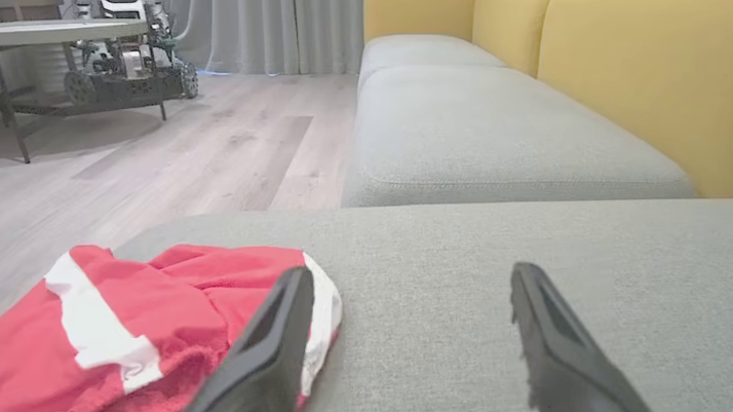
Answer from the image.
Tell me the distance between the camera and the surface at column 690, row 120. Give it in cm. 81.9
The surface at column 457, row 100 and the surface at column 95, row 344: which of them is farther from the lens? surface at column 457, row 100
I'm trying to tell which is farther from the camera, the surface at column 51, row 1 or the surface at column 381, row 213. surface at column 51, row 1
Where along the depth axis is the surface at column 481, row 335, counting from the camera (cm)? 33.7
